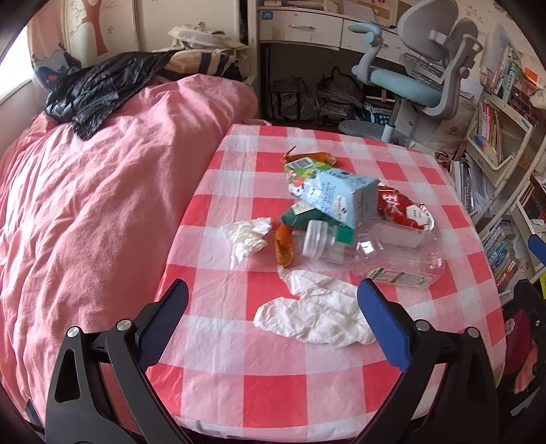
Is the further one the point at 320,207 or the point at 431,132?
the point at 431,132

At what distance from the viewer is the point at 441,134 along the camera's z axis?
0.667 meters

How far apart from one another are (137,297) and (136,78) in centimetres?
59.6

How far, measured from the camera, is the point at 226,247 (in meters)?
0.233

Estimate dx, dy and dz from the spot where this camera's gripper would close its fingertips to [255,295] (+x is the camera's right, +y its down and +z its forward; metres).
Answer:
(-0.016, 0.038, 0.070)

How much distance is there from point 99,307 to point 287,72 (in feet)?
5.500

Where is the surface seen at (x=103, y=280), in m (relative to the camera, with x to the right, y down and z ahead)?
(-0.173, 0.060, 0.159)

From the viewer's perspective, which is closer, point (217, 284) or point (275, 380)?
point (275, 380)

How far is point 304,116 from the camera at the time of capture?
50.22 inches

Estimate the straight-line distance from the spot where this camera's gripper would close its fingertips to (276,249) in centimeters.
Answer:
8.7

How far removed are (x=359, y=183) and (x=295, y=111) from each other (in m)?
1.265

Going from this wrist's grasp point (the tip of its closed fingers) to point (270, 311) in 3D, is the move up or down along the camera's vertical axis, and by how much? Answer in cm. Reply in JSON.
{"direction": "down", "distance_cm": 4.7}

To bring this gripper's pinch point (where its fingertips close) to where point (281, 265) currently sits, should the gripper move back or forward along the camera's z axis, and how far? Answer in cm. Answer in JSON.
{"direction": "forward", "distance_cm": 8.7}

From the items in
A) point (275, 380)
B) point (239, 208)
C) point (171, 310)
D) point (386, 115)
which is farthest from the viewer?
point (386, 115)

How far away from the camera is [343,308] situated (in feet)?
0.617

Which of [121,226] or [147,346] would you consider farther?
[121,226]

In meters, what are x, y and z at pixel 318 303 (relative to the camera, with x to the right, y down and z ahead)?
(0.044, 0.077, 0.186)

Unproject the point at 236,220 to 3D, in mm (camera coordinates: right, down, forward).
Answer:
(-42, -2, 257)

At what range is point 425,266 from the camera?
188mm

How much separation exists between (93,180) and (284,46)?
153.2 centimetres

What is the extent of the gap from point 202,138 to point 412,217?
14.13 inches

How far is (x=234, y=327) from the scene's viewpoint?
0.585 feet

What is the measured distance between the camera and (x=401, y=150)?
387 mm

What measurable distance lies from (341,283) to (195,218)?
0.618 feet

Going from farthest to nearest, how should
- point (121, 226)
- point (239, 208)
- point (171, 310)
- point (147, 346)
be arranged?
point (239, 208), point (121, 226), point (171, 310), point (147, 346)

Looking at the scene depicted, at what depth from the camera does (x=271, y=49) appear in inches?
44.89

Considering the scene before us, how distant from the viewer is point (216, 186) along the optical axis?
29.0cm
